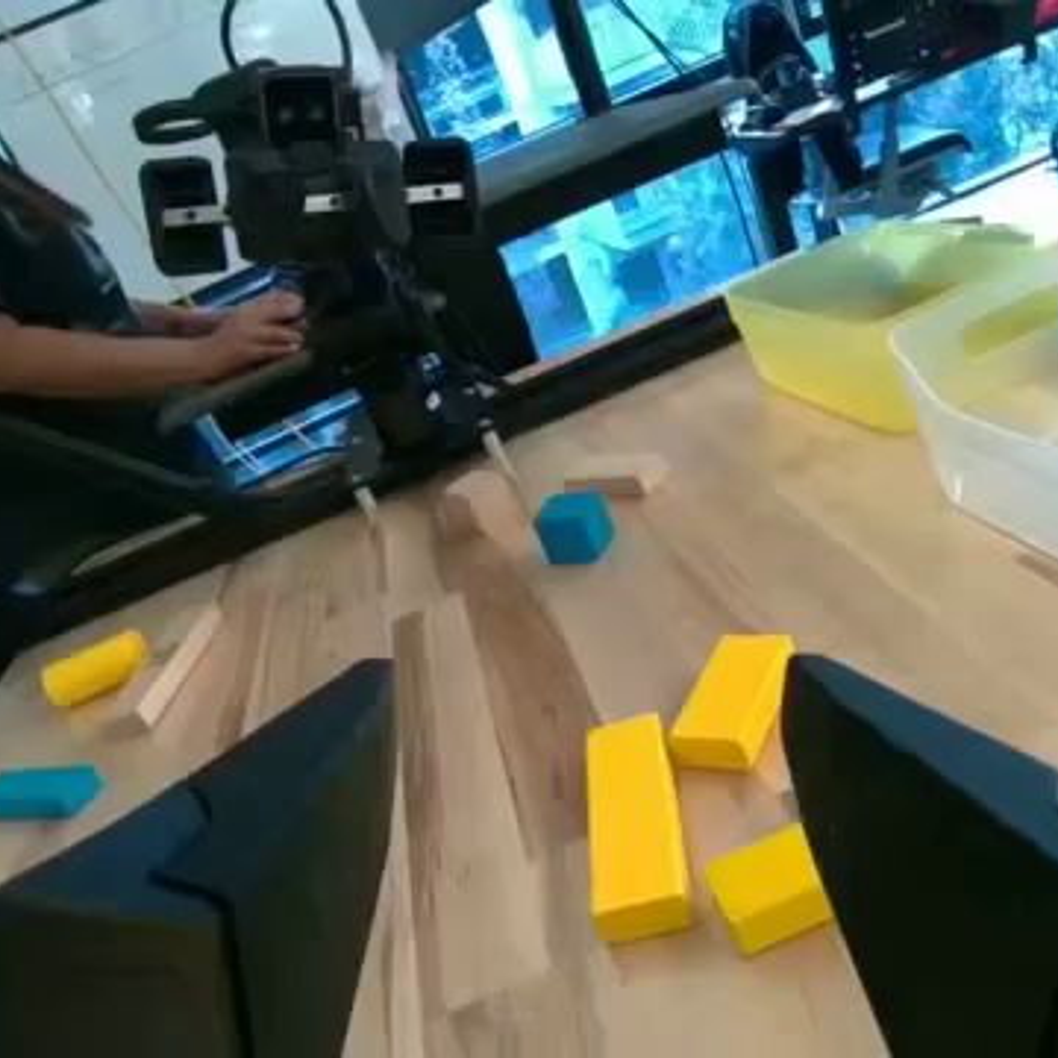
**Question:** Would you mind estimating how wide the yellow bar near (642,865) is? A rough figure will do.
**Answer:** about 3 cm

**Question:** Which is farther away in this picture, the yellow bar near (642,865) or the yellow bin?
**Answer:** the yellow bin

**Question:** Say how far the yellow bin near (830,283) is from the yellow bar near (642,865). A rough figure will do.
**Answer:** about 51 cm

